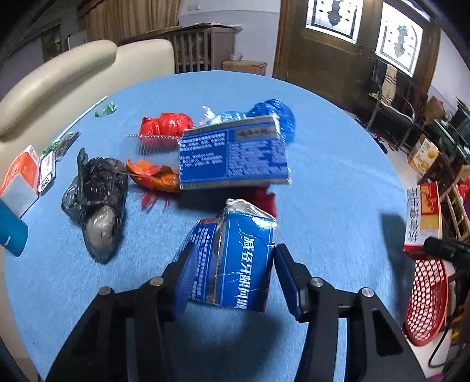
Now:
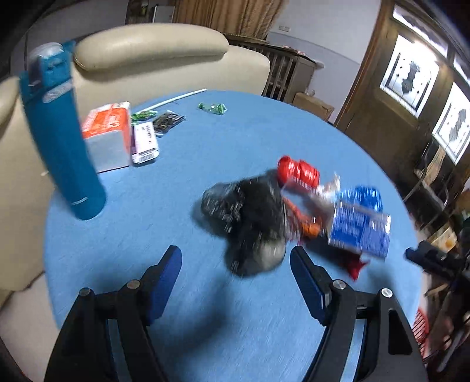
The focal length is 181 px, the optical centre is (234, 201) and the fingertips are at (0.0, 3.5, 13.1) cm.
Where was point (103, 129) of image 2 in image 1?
[10, 178]
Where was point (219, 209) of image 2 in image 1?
[74, 201]
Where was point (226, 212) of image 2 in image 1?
[77, 202]
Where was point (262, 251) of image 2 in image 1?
[87, 226]
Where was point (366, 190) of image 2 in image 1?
[257, 106]
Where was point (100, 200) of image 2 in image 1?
[23, 235]
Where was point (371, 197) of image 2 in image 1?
[260, 110]
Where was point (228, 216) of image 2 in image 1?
[79, 204]
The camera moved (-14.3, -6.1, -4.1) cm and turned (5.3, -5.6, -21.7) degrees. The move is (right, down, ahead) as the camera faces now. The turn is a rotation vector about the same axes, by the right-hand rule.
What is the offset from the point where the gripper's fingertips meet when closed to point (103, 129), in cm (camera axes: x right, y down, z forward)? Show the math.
In image 1: (10, 178)
Lens distortion: too large to triangulate
Estimated depth ≈ 20.0 cm
Right of the camera ≈ -19.4 cm
Down from the camera ≈ -10.7 cm
Offset = (right, down, depth) - fingertips = (-19.4, -10.7, 20.0) - (0.0, 3.5, 13.1) = (-19.4, -14.2, 6.9) cm
Is that point where the fingertips would close? no
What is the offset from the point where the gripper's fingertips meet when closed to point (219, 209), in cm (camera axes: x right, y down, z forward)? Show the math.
In image 1: (74, 201)
Lens distortion: too large to triangulate
Estimated depth ≈ 20.1 cm
Right of the camera = (x - centre x) × depth / focal length = (219 - 234) × 20.1 / 181 = -1.7 cm
Down from the camera = (y - centre y) × depth / focal length = (209 - 201) × 20.1 / 181 = 0.9 cm
Offset = (right, down, depth) - fingertips = (-1.7, 0.9, 20.1) - (0.0, 3.5, 13.1) = (-1.7, -2.6, 7.0) cm
Is that point where the fingertips would close? no
